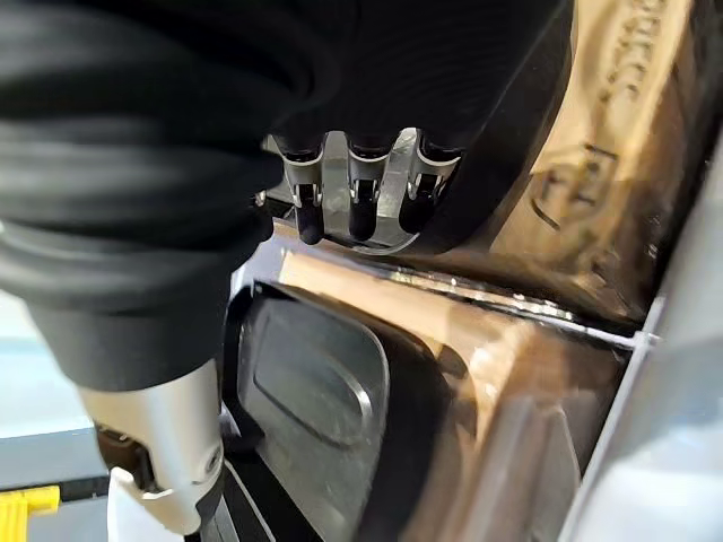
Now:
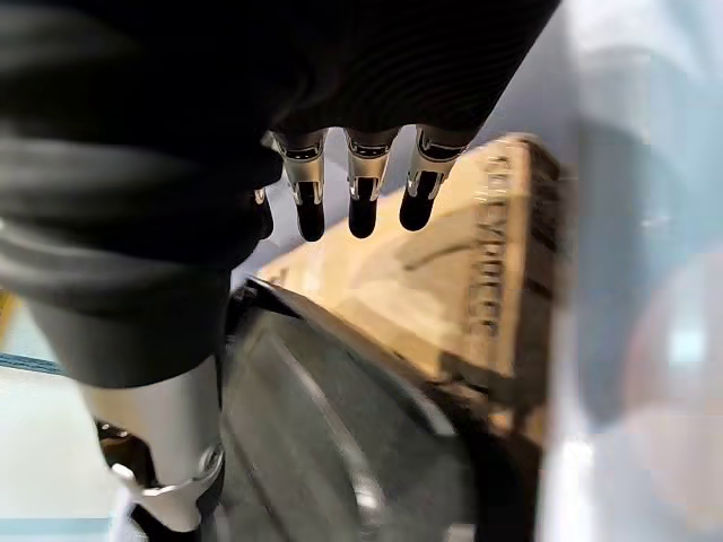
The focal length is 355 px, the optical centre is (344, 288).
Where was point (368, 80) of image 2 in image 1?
on the gripper
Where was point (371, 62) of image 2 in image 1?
on the gripper
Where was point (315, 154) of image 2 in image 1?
on the gripper
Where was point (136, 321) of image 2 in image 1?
on the gripper
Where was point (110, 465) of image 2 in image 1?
on the gripper
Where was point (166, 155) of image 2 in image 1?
on the gripper
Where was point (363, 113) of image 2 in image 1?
on the gripper
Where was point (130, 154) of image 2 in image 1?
on the gripper
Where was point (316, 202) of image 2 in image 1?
on the gripper
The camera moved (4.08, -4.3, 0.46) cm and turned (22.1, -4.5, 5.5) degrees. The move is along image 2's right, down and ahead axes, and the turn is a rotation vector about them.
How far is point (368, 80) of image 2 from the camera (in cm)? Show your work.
Match in image 1: it moves with the camera, so can't triangulate
Depth by eye ≈ 7.1 cm
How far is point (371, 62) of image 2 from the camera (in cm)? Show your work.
Match in image 1: it moves with the camera, so can't triangulate
Depth by eye ≈ 6.7 cm
